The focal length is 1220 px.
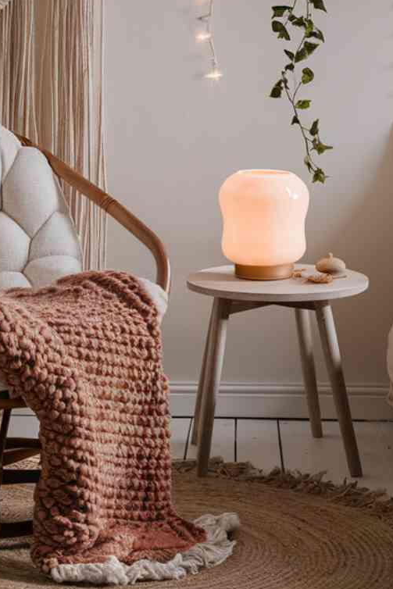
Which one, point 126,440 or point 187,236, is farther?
point 187,236

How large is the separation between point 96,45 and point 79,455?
4.47 feet

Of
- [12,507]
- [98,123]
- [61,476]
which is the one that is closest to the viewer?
[61,476]

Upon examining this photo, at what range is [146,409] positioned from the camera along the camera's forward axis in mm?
2385

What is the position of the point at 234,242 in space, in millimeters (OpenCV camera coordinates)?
(91, -124, 2919)

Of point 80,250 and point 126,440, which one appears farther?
point 80,250

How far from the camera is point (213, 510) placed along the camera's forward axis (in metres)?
2.62

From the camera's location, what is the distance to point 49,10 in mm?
3131

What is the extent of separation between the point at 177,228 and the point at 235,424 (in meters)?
0.55

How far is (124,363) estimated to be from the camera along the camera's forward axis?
92.5 inches

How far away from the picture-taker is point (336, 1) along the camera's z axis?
323 cm

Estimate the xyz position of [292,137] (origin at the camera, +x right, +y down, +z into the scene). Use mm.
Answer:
(261, -424, 3301)

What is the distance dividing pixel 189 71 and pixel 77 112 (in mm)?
328

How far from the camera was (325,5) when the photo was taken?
3240 millimetres

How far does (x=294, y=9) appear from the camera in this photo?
127 inches

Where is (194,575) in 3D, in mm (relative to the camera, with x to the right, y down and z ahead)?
(-6, 508, 2282)

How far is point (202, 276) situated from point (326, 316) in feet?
1.00

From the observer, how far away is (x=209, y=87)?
129 inches

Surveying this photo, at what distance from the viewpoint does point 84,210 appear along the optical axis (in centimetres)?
318

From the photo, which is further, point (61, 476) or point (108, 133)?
point (108, 133)

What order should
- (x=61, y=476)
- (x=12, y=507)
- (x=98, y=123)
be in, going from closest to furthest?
1. (x=61, y=476)
2. (x=12, y=507)
3. (x=98, y=123)

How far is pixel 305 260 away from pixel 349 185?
24 cm

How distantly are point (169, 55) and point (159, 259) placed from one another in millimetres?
846
